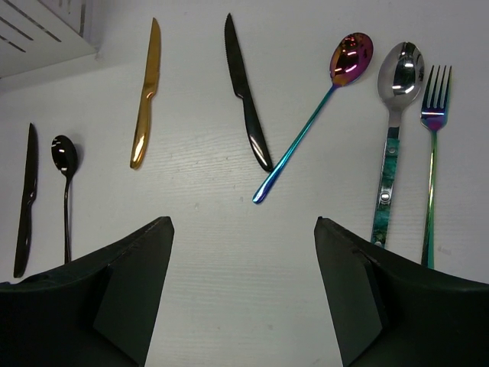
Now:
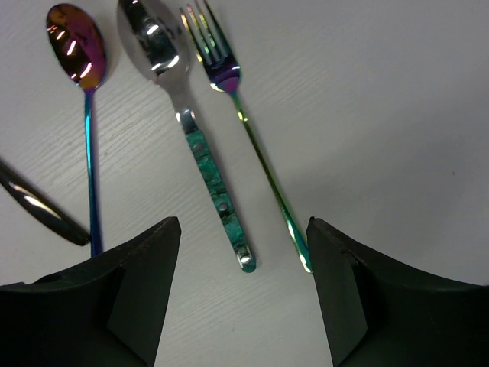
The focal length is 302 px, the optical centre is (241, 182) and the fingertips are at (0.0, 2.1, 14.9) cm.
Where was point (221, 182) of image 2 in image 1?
[393, 180]
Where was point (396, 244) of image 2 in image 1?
out of view
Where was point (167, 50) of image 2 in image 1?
[411, 81]
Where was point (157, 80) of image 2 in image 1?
[388, 98]
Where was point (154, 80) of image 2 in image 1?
[385, 98]
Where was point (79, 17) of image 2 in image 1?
[367, 42]
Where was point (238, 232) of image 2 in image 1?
[385, 220]
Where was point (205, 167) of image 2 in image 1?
[389, 165]
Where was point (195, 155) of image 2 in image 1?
[387, 153]
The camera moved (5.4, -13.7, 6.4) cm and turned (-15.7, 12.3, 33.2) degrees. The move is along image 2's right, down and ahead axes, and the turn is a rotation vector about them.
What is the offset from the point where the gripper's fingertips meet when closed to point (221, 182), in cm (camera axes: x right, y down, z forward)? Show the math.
In image 1: (393, 180)
Lens distortion: small
With the camera's turn undone = (393, 180) rotated by (15.7, -12.3, -33.2) degrees = (281, 36)
Parallax in y = 36 - 182 = -146 px
Pixels from centre = 36 - 182 = -146 px
Depth = (focal length * move down - pixels from centre * move ahead) / parallax = (302 * (-13.7) - (-146) * 6.4) / (-146) = (-4137.4 - (-934.4)) / (-146) = -3203 / (-146) = 21.9 cm
Right of the camera = (x - centre x) * depth / focal length = (221 - 241) * 21.9 / 302 = -1.5 cm
Down from the camera = (y - centre y) * depth / focal length = (182 - 182) * 21.9 / 302 = 0.0 cm
From the fingertips = (right, down, depth) - fingertips = (-1.5, 0.0, 21.9) - (0.0, 2.1, 14.9) = (-1.5, -2.1, 7.0) cm
Would the fingertips close on that exact spot? no
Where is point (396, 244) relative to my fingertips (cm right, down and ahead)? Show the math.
In image 1: out of view, so can't triangulate
Estimated depth ~ 22.9 cm
Right of the camera = (x - centre x) * depth / focal length = (396 - 241) * 22.9 / 302 = 11.8 cm
Down from the camera = (y - centre y) * depth / focal length = (244 - 182) * 22.9 / 302 = 4.7 cm
From the fingertips = (right, down, depth) - fingertips = (11.8, 4.7, 22.9) - (0.0, 2.1, 14.9) = (11.8, 2.6, 8.0) cm
Would the fingertips close on that exact spot? no
